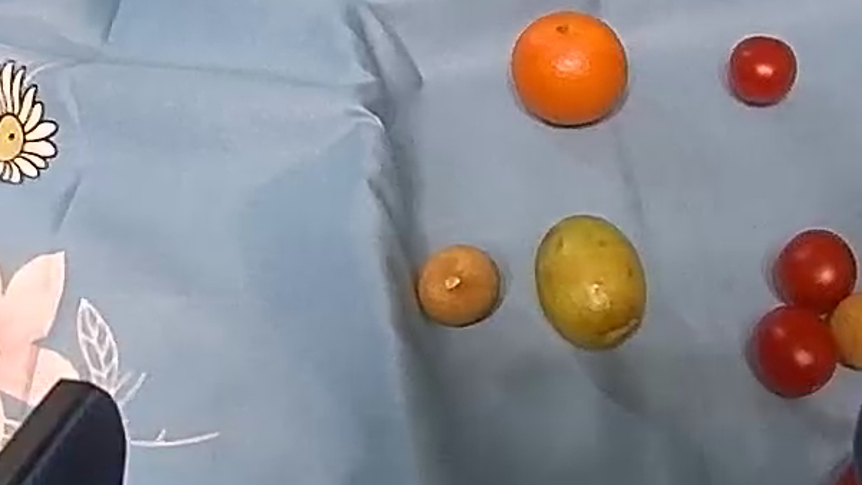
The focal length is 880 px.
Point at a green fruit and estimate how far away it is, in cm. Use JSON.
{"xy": [588, 266], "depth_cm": 26.9}
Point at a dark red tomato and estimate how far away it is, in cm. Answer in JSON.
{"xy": [765, 65], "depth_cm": 34.5}
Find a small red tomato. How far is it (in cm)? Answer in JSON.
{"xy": [796, 356], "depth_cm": 25.5}
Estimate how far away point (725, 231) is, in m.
0.312
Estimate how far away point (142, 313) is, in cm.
28.7
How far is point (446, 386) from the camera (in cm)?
26.5
